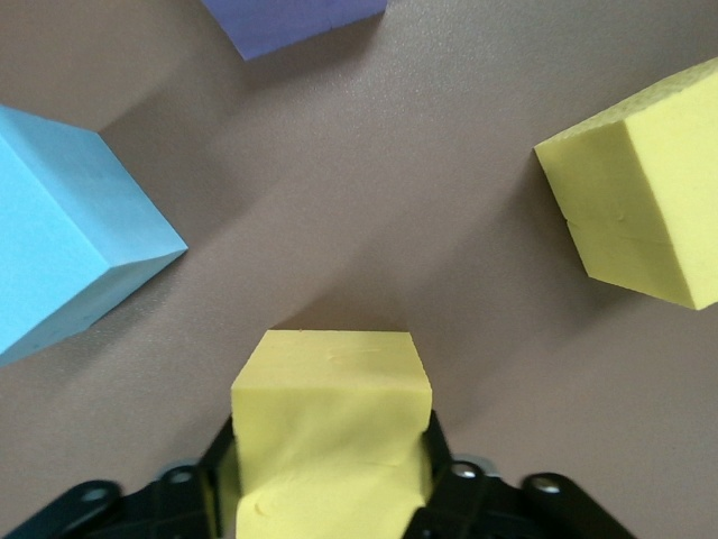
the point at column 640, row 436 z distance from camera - 20 cm
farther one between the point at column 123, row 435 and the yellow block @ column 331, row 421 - the point at column 123, row 435
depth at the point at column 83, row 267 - 12 cm
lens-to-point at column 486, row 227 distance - 18 cm
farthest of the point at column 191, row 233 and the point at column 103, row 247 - the point at column 191, row 233
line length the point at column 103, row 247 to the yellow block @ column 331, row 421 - 8 cm
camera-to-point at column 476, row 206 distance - 18 cm
